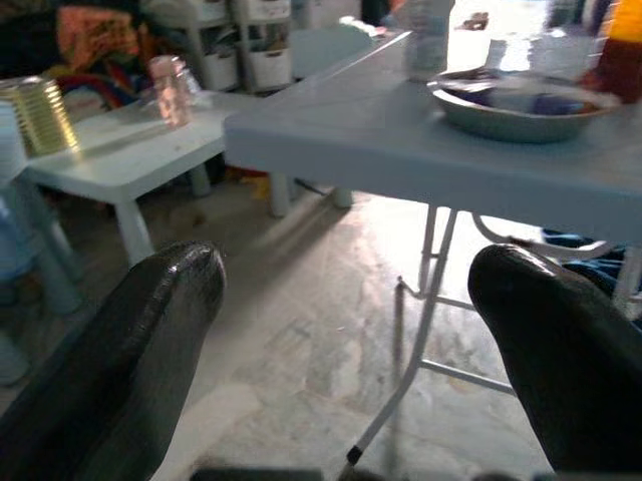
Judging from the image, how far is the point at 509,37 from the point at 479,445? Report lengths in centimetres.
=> roughly 80.0 cm
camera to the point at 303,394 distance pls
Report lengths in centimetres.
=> The depth is 98.1 cm.
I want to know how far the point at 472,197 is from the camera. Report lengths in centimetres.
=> 32.7 cm or so.
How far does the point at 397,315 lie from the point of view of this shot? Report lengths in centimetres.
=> The camera is 118.0 cm from the point at 397,315.
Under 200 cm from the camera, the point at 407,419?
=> yes
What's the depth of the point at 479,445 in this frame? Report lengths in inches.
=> It's 34.4 in away.
